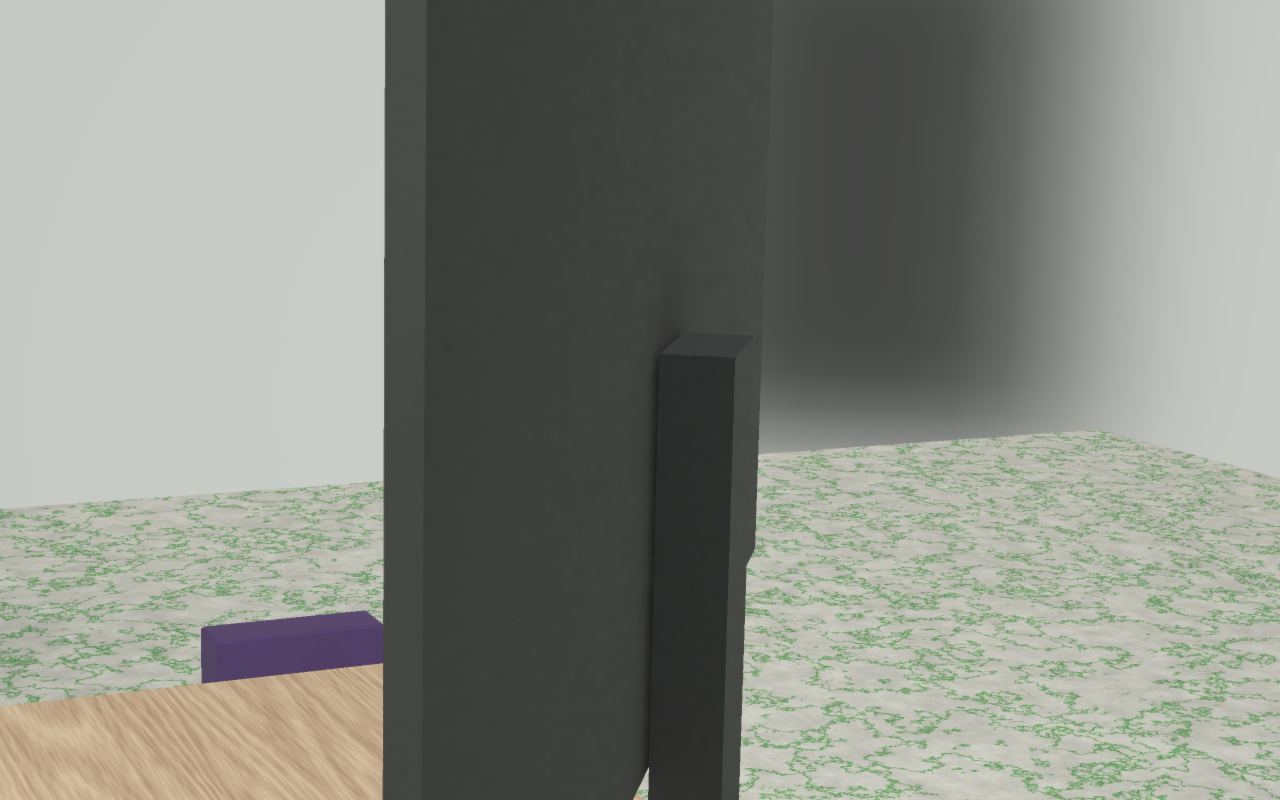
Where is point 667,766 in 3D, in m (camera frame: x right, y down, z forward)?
(0.009, 0.124, 0.695)

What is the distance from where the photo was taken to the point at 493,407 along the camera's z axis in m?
0.451

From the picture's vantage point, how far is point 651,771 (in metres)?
0.696

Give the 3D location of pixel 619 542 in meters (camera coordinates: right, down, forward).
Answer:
(-0.006, 0.043, 0.623)

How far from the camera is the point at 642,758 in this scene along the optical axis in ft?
2.267

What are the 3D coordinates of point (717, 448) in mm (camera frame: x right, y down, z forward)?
(25, 16, 675)

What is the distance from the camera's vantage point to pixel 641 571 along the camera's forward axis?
0.669 metres

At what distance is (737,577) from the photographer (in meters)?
0.708

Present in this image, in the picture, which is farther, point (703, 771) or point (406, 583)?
point (703, 771)

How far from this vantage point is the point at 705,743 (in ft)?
2.269

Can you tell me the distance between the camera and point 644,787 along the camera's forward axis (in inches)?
129.97

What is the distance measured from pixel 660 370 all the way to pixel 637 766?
131 mm

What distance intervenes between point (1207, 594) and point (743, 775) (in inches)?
65.25

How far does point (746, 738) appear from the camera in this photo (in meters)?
3.551

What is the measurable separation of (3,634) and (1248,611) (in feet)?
8.541

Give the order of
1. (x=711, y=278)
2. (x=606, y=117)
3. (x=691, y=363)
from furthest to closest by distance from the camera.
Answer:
1. (x=711, y=278)
2. (x=691, y=363)
3. (x=606, y=117)

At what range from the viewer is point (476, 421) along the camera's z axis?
43.6 centimetres

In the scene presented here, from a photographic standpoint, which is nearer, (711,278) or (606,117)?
(606,117)

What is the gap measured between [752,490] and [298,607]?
3.425 metres

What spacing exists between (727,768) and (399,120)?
376mm

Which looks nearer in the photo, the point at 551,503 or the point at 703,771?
the point at 551,503

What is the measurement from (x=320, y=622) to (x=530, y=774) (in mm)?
2378

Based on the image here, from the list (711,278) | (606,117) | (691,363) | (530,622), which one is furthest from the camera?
(711,278)
